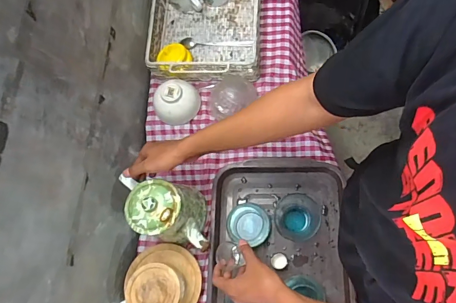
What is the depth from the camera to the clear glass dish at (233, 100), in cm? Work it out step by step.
Edges: (210, 109), (252, 84)
Physical size across the line of sight ≈ 11.5 cm
Size in pixels = sqrt((252 - 210)^2 + (109 - 84)^2) = 49 px
Focal length ≈ 350 px
Distance = focal length * physical size / size in pixels = 350 * 11.5 / 49 = 82.1 cm
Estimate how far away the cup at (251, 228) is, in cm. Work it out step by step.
Edges: (252, 203), (252, 247)
Physical size across the line of sight ≈ 9.8 cm
Size in pixels = 247 - 203 = 44 px
Distance = focal length * physical size / size in pixels = 350 * 9.8 / 44 = 78.0 cm
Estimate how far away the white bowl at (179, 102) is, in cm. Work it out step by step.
Edges: (152, 102), (201, 102)
Physical size across the line of sight ≈ 11.2 cm
Size in pixels = 201 - 152 = 49 px
Distance = focal length * physical size / size in pixels = 350 * 11.2 / 49 = 80.0 cm
